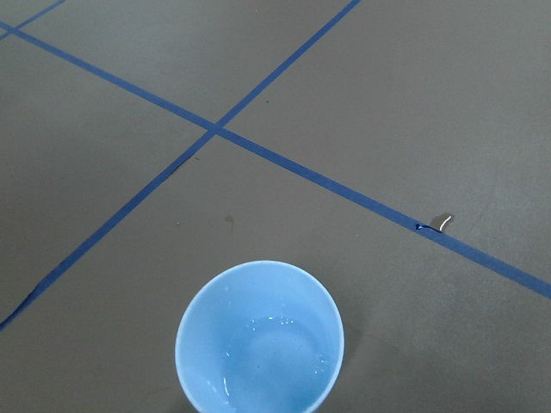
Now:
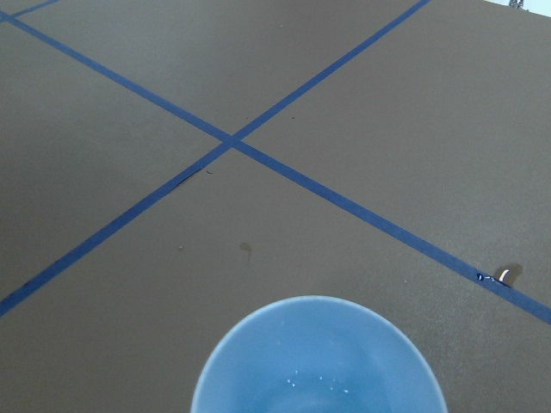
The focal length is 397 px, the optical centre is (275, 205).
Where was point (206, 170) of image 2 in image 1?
[194, 157]
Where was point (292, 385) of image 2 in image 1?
[258, 318]
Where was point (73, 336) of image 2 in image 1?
[102, 298]
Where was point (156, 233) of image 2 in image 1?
[157, 214]
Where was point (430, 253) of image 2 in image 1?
[378, 210]
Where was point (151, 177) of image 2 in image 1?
[150, 167]
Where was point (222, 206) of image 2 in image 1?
[209, 187]
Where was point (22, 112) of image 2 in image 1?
[38, 120]
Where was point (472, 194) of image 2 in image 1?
[418, 156]
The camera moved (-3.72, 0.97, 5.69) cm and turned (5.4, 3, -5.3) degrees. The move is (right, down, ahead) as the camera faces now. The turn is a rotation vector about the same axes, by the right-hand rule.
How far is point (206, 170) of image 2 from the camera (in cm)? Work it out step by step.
Same point in image 1: (194, 157)
Lens distortion: small
Without the rotation = (194, 157) rotated by (-5.4, -3, 5.3) degrees = (176, 186)
Parallax in x = 176 − 206 = -30 px
Pixels from centre = 176 − 275 = -99 px
Depth = (focal length × move right − pixels from centre × move ahead) ÷ parallax = (397 × (-3.72) − (-99) × 5.69) ÷ (-30) = (-1476.84 − (-563.31)) ÷ (-30) = -913.53 ÷ (-30) = 30.5 cm
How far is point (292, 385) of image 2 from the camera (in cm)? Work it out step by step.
Same point in image 1: (258, 318)
Lens distortion: small
Without the rotation = (258, 318) rotated by (-5.4, -3, 5.3) degrees = (224, 357)
Parallax in x = 224 − 292 = -68 px
Pixels from centre = 224 − 275 = -51 px
Depth = (focal length × move right − pixels from centre × move ahead) ÷ parallax = (397 × (-3.72) − (-51) × 5.69) ÷ (-68) = (-1476.84 − (-290.19)) ÷ (-68) = -1186.65 ÷ (-68) = 17.5 cm
